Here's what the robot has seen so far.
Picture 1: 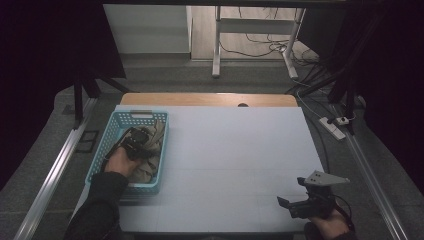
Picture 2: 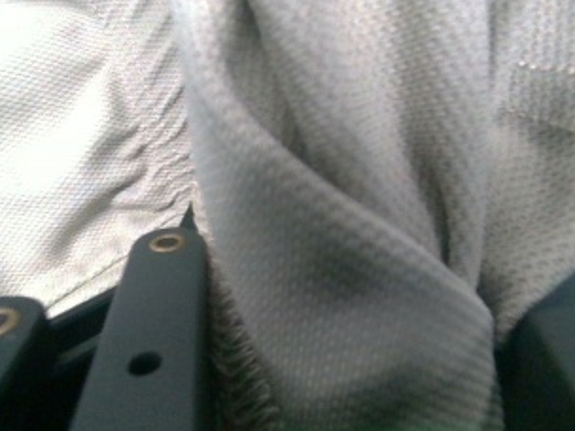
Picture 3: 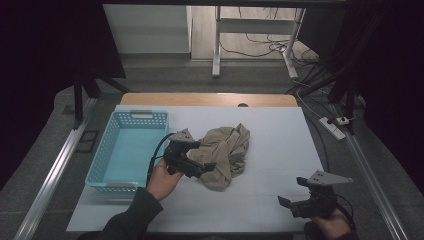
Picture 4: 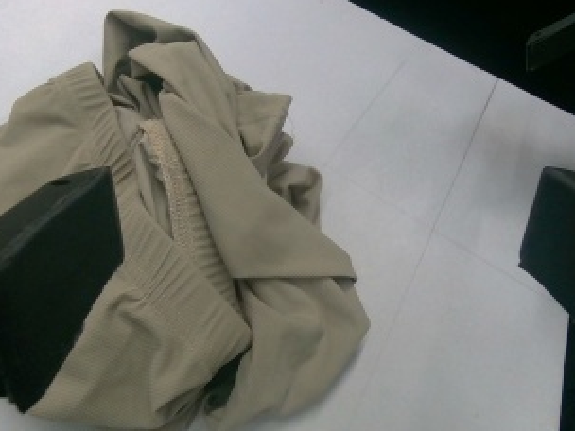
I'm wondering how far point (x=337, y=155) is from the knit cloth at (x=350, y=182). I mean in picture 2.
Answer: About 4 mm.
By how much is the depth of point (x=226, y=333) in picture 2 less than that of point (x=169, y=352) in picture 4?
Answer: 92 mm.
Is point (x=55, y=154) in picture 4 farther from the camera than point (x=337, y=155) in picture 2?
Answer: Yes.
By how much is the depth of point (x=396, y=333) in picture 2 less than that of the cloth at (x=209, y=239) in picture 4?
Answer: 128 mm.
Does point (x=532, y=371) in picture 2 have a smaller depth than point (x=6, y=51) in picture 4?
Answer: Yes.
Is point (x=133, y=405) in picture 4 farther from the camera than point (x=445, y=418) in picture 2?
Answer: Yes.
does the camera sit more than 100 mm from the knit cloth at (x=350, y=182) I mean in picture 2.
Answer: No.
